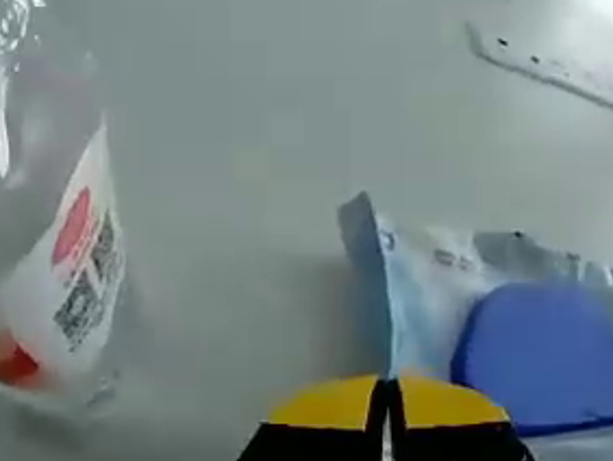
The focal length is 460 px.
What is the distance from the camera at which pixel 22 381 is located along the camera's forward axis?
0.08 meters

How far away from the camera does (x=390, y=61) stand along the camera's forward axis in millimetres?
286

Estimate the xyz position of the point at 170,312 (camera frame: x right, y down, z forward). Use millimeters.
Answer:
(-51, 31, 165)

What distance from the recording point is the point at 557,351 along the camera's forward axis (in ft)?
0.55

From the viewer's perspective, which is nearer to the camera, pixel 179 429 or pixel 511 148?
pixel 179 429

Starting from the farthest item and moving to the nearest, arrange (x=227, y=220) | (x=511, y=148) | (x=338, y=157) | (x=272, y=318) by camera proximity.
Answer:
(x=511, y=148), (x=338, y=157), (x=227, y=220), (x=272, y=318)

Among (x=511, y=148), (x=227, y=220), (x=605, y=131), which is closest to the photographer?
(x=227, y=220)

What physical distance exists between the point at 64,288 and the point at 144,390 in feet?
0.30

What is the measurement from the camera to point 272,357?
164mm

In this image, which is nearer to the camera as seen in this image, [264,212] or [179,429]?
[179,429]

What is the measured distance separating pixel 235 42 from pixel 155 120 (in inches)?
3.27

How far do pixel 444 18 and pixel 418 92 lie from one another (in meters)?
0.12

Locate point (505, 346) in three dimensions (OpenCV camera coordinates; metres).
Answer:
(0.075, 0.047, 0.163)

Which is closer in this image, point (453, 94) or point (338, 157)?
point (338, 157)

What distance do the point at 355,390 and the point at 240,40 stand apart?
0.23 m

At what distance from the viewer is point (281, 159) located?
0.22m

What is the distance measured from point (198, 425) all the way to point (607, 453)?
0.536 ft

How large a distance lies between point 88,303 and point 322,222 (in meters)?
0.13

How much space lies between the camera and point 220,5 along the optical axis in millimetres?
282

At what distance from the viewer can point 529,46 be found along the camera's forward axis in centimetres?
35.8

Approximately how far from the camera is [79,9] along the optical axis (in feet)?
0.82

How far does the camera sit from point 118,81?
223mm

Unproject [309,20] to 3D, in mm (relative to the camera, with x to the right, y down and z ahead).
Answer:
(-1, -143, 294)
